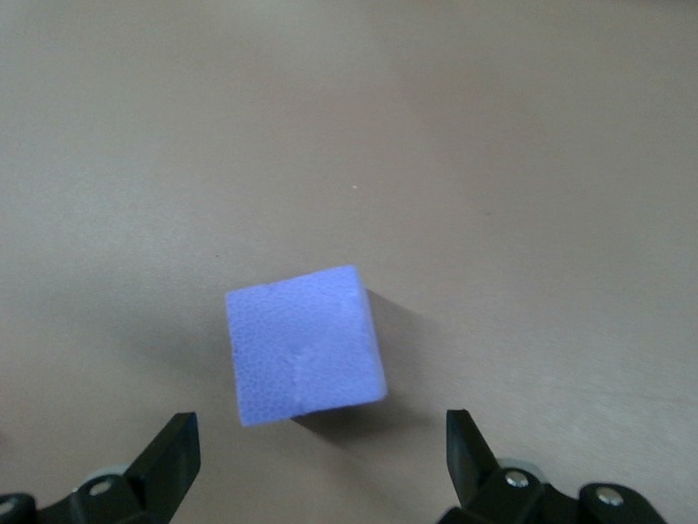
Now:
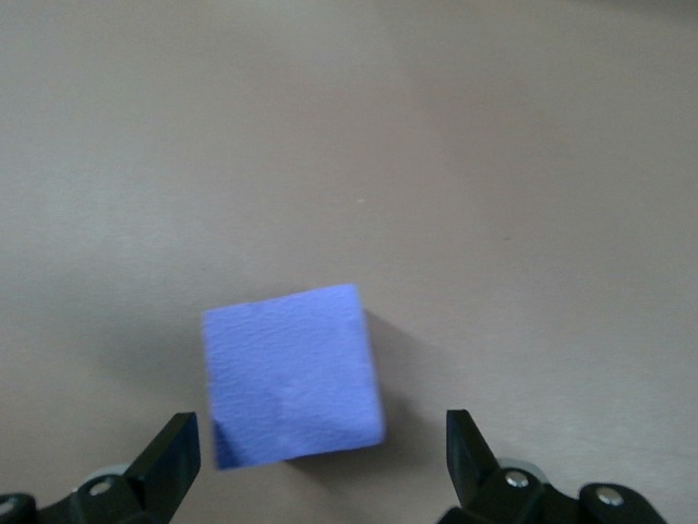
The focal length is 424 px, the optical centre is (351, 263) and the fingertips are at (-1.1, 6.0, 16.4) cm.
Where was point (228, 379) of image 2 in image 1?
[249, 349]
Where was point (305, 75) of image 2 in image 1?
[300, 75]
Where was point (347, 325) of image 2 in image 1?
[349, 301]
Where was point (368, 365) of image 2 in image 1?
[368, 334]
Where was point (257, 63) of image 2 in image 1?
[255, 66]
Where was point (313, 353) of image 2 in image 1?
[320, 325]
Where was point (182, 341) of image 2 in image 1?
[204, 320]
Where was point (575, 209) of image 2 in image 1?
[552, 185]
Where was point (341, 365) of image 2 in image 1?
[345, 334]
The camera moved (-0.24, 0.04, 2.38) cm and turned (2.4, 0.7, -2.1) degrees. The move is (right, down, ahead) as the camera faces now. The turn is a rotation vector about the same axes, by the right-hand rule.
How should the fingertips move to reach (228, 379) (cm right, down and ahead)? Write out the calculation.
In image 1: (249, 349)
Lens distortion: small
Corrected for the turn = (249, 349) rotated by (-2.4, -0.7, 2.1) degrees = (239, 364)
Parallax in y = 364 − 379 = -15 px
Pixels from centre = 364 − 263 = 101 px
Depth = (focal length × move down − pixels from centre × move ahead) ÷ parallax = (424 × 0.04 − 101 × 2.38) ÷ (-15) = (16.96 − 240.38) ÷ (-15) = -223.42 ÷ (-15) = 14.9 cm
Right of the camera = (x − centre x) × depth ÷ focal length = (228 − 351) × 14.9 ÷ 424 = -4.3 cm
Down from the camera = (y − centre y) × depth ÷ focal length = (379 − 263) × 14.9 ÷ 424 = 4.1 cm
Offset = (right, down, depth) − fingertips = (-4.3, 4.1, 14.9) − (-1.1, 6.0, 16.4) = (-3.2, -1.9, -1.5) cm
Is that point where the fingertips would close? no
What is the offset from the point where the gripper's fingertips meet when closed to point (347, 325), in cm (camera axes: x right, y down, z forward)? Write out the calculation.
In image 1: (349, 301)
Lens distortion: small
Corrected for the turn = (349, 301) rotated by (-2.4, -0.7, 2.1) degrees = (342, 319)
Parallax in y = 319 − 325 = -6 px, too small to triangulate
Estimated depth ≈ 15.3 cm
Right of the camera = (x − centre x) × depth ÷ focal length = (347 − 351) × 15.3 ÷ 424 = -0.1 cm
Down from the camera = (y − centre y) × depth ÷ focal length = (325 − 263) × 15.3 ÷ 424 = 2.2 cm
Offset = (right, down, depth) − fingertips = (-0.1, 2.2, 15.3) − (-1.1, 6.0, 16.4) = (1.0, -3.8, -1.1) cm
Is that point where the fingertips would close? no
